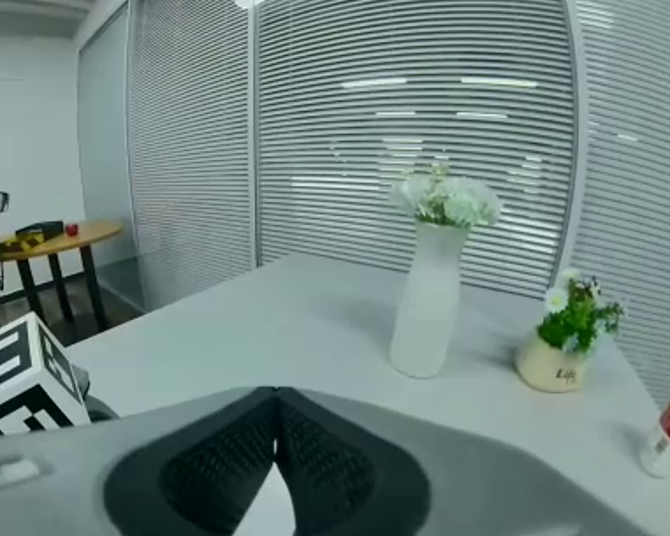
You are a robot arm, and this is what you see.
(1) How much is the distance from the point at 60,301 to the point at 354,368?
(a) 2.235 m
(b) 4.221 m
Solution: a
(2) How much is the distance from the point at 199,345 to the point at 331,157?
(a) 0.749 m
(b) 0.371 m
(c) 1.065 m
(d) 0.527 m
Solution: a
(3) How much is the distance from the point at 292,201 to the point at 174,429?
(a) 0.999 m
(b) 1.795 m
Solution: a
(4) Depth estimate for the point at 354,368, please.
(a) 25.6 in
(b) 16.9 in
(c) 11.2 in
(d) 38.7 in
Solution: b
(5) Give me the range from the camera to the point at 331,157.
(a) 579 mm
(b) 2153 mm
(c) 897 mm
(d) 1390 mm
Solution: c
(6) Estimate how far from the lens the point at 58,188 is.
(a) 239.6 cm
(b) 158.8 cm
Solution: b
